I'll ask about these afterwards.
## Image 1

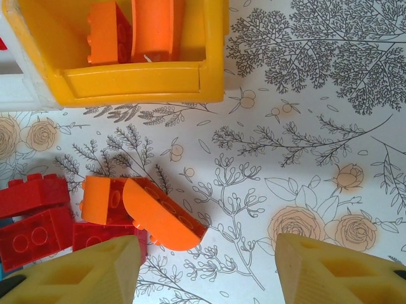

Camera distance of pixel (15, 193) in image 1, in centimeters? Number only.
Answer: 17.5
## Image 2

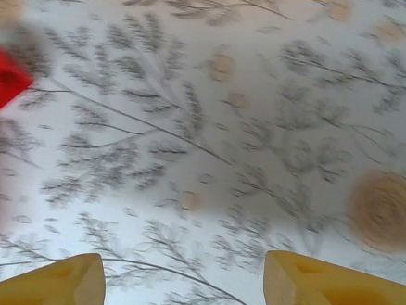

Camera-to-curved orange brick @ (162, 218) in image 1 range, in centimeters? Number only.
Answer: 16.0
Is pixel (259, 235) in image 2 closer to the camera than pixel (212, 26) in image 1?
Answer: no
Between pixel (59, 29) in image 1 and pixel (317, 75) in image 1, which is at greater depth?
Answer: pixel (317, 75) in image 1
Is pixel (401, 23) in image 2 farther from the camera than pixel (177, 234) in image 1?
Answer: yes
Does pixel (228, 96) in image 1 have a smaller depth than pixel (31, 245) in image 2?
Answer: no
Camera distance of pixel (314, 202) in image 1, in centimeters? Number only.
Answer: 17.9
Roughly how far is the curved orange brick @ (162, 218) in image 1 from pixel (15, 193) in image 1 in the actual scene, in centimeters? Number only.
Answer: 11.0
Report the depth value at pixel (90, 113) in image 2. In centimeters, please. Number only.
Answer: 17.4
